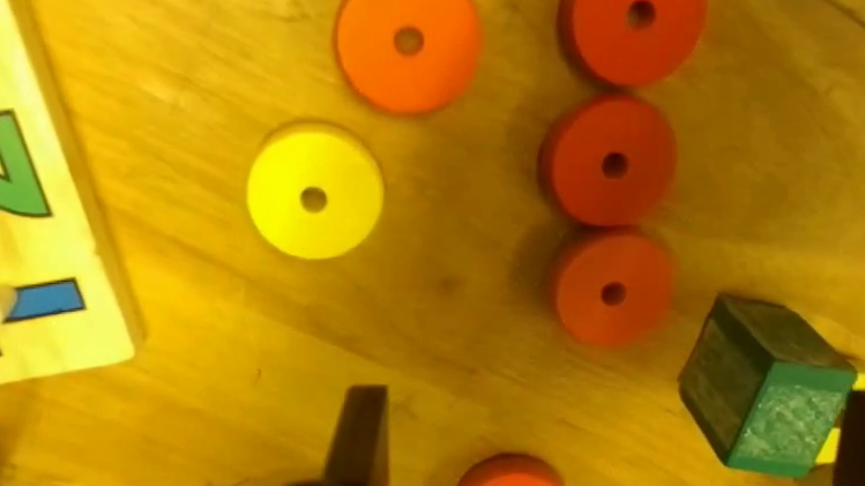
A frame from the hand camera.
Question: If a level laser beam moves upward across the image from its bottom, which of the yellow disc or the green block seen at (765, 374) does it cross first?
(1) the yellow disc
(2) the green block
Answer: 2

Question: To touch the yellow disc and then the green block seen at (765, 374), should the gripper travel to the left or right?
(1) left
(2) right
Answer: 2

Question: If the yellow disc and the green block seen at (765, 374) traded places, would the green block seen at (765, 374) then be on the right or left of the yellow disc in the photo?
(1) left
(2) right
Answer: 1

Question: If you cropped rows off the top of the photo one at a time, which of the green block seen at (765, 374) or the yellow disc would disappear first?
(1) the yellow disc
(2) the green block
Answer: 1

